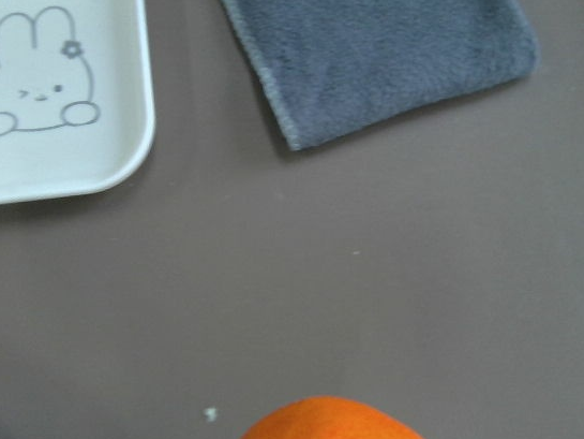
**Question:** How far does the spot at pixel (56, 249) sit from the spot at pixel (468, 263) in mm? Answer in JSON.
**Answer:** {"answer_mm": 193}

**Question:** Estimate the distance from the camera to the spot at pixel (468, 263). Report lengths in mm. Answer in JSON.
**Answer:** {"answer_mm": 226}

**Question:** Using depth, how far is the spot at pixel (77, 96) from the spot at pixel (134, 187) in mm? Answer in JSON.
**Answer:** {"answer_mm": 55}

**Question:** Can you tell how far the spot at pixel (134, 187) is from the camera in mm? Answer in JSON.
**Answer:** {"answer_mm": 237}

**Question:** Depth of the spot at pixel (454, 331) from the viewer in mm? Answer in JSON.
**Answer:** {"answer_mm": 223}

